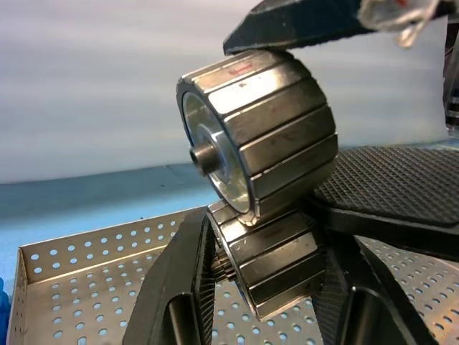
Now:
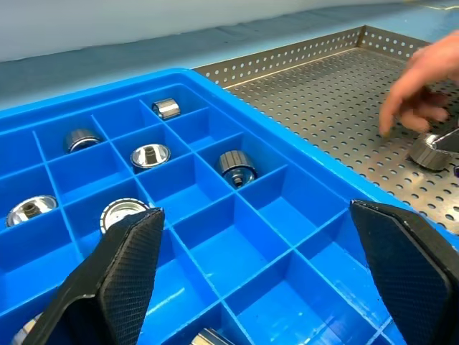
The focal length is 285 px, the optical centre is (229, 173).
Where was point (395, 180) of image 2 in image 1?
out of view
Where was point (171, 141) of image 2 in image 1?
out of view
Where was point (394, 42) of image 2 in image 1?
hidden
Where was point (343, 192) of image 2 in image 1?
out of view
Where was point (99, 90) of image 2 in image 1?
out of view
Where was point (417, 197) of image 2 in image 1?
out of view
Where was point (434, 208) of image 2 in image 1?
out of view
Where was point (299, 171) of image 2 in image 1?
out of view
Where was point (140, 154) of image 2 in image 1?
out of view
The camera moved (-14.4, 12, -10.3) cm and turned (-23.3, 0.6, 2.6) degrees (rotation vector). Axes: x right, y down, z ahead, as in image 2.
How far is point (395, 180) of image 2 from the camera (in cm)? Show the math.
In image 1: out of view, so can't triangulate
Estimated depth ≈ 26.5 cm
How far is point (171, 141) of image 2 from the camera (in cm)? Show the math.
In image 1: out of view, so can't triangulate
Estimated depth ≈ 25.3 cm
